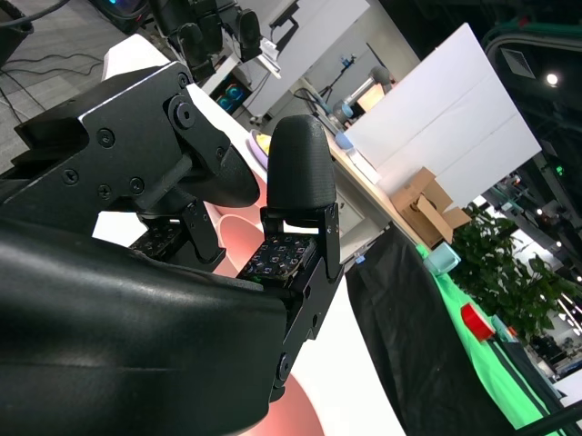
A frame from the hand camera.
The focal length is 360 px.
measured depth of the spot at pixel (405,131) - 2208 mm
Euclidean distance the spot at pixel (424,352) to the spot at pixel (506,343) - 440 mm
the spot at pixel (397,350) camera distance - 988 mm
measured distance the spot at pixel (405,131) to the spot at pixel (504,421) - 1785 mm
